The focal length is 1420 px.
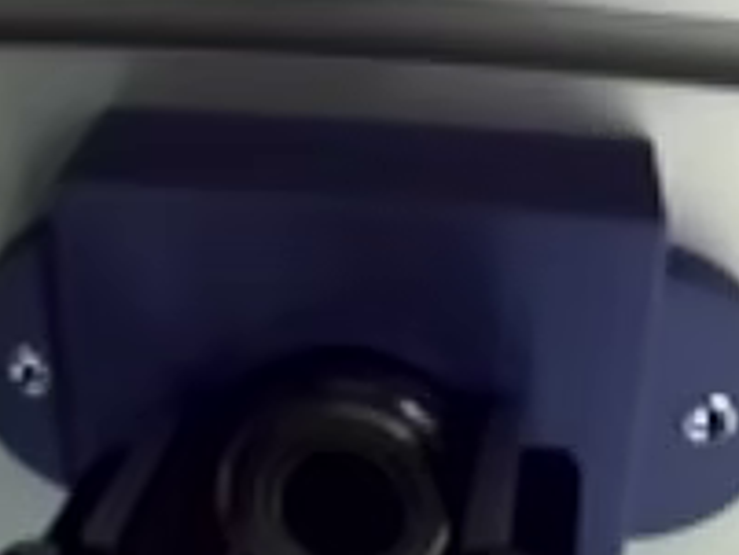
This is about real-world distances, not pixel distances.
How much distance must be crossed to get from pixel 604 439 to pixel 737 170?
0.134 feet

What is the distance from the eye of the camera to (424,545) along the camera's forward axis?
175 millimetres

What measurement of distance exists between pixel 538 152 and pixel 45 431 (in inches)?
3.28

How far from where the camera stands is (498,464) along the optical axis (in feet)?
0.53

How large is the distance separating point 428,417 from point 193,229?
36 millimetres

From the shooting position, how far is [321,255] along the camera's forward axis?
0.17 metres

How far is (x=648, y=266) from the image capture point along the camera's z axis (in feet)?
0.54

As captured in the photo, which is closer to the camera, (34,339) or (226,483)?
(226,483)

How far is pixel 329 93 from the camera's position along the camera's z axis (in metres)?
0.19

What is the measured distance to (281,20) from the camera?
0.19 metres

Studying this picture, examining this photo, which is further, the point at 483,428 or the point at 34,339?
the point at 34,339

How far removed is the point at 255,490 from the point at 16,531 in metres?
0.07

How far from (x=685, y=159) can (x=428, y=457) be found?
5.3cm

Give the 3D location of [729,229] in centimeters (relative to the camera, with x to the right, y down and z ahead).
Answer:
(4.9, -0.7, 18.8)

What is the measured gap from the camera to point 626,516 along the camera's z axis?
0.18 metres

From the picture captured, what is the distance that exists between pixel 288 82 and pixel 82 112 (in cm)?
3.0

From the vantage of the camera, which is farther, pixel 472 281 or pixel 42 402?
pixel 42 402

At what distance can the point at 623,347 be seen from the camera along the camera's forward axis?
170mm

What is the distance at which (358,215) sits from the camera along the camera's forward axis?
167mm

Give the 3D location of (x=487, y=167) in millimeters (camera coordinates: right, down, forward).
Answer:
(15, -14, 174)

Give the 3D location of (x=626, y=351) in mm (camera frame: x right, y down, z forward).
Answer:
(31, 9, 170)
